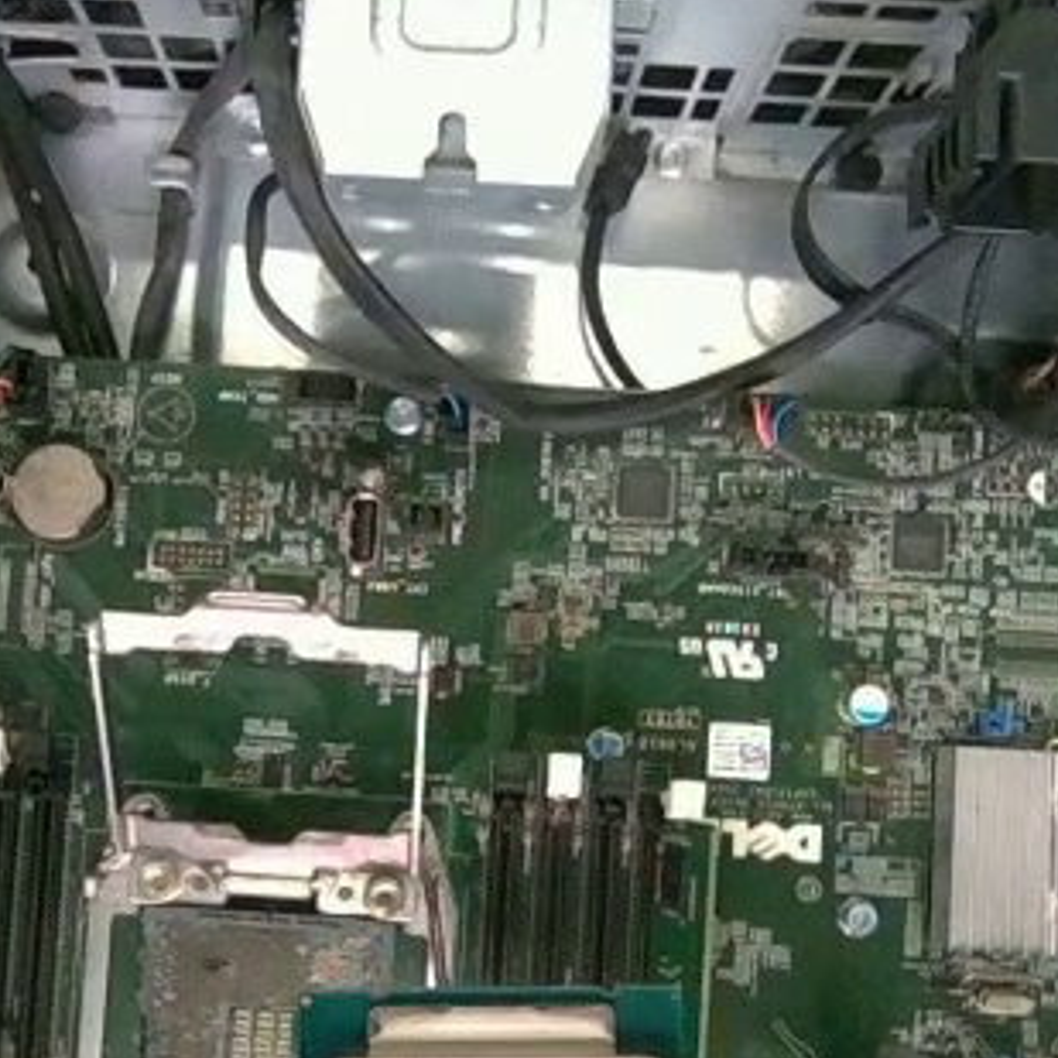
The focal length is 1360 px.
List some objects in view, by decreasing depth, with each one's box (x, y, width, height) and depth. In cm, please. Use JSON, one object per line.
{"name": "black cable", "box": [130, 38, 120, 322], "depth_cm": 30.3}
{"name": "black cable", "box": [579, 127, 72, 263], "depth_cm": 29.6}
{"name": "black memory slot", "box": [479, 788, 52, 195], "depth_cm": 27.9}
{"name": "black memory slot", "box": [524, 801, 58, 185], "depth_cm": 27.8}
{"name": "black memory slot", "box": [575, 774, 55, 212], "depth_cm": 27.7}
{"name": "black cable", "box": [791, 96, 164, 257], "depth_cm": 27.6}
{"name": "black memory slot", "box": [616, 788, 48, 195], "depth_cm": 27.6}

